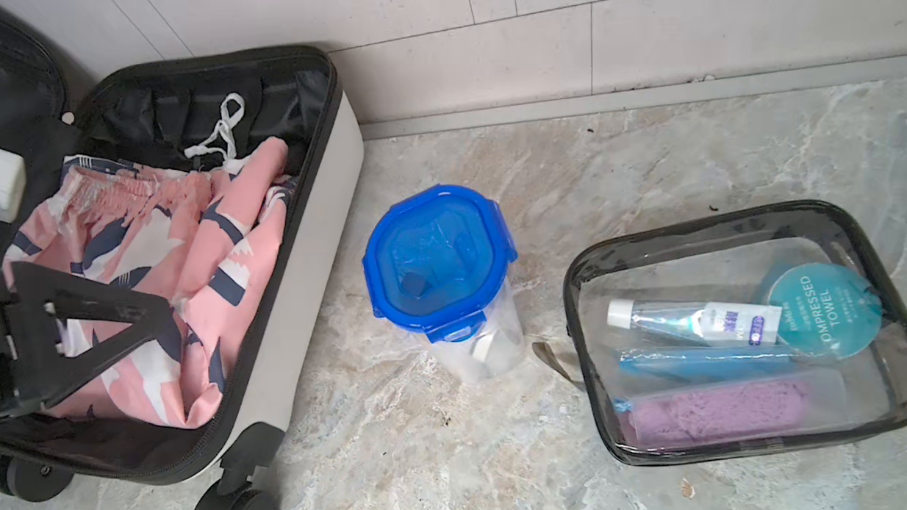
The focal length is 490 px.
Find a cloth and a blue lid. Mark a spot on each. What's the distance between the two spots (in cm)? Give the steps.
Cloth: at (178, 236), depth ≈ 44.7 cm
Blue lid: at (438, 258), depth ≈ 29.2 cm
Difference across the image ≈ 23.2 cm
Depth difference = 44.7 - 29.2 = 15.5 cm
Distance = √(difference across the image² + depth difference²) = √(23.2² + 15.5²) = 27.9 cm
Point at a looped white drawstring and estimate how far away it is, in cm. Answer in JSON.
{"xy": [227, 123], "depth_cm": 48.5}
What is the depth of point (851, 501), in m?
0.304
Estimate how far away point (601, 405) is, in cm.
32.6
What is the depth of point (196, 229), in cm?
44.6
